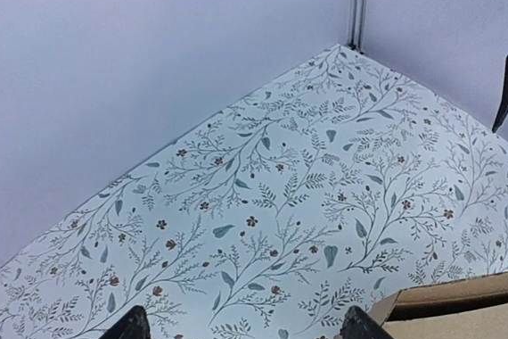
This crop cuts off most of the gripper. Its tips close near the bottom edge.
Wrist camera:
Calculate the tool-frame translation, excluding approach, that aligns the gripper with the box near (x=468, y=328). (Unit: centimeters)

The gripper should go 16.2 centimeters right and 8.6 centimeters down.

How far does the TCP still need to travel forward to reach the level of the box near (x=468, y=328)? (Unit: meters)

About 0.034 meters.

